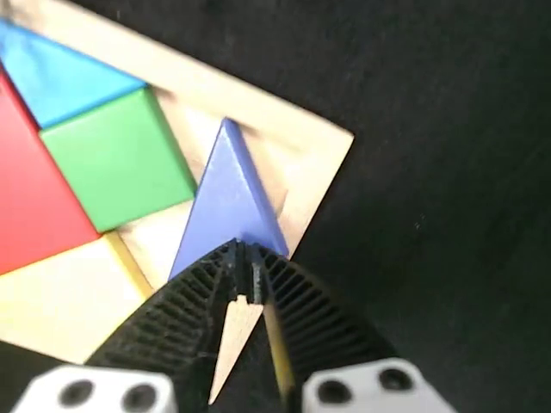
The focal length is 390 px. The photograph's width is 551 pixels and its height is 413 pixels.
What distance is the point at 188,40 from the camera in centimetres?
11.2

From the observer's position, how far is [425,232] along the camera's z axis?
135mm

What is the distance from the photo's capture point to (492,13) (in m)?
0.109

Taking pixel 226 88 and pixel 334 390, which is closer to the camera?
pixel 334 390

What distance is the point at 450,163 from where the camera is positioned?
12.6 cm

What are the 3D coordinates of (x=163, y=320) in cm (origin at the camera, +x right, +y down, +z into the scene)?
(-2.6, 2.9, 9.4)

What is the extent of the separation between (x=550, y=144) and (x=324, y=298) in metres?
0.089

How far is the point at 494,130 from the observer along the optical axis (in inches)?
4.79

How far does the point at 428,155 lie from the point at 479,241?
0.038 meters

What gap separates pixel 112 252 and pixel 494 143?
0.129 m

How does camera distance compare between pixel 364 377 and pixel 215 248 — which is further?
pixel 215 248

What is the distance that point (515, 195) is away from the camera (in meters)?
0.130

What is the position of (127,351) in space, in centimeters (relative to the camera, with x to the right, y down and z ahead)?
(-3.1, 3.3, 8.5)

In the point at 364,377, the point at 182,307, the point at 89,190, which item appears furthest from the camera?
the point at 89,190

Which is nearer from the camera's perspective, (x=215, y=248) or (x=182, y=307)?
(x=182, y=307)

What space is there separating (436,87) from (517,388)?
0.132m

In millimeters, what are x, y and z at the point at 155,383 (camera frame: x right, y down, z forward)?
(-22, 35, 75)

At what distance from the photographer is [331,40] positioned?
0.367 feet

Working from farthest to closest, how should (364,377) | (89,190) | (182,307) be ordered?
(89,190)
(182,307)
(364,377)

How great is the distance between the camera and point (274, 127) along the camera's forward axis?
0.383 feet

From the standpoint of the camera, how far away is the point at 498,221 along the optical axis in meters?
0.133
